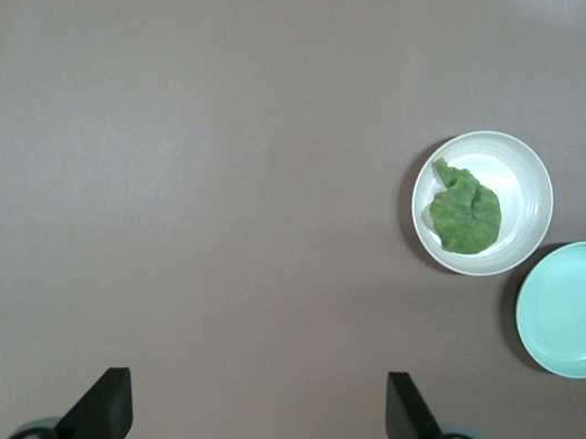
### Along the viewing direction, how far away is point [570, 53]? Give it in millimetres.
615 millimetres

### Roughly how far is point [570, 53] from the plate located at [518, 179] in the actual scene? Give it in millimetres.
193 millimetres

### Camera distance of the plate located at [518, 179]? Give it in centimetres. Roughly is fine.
61 centimetres

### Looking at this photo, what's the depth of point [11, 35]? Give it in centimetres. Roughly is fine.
57 centimetres

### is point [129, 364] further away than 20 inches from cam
yep

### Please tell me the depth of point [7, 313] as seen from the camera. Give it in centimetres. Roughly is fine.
59 centimetres

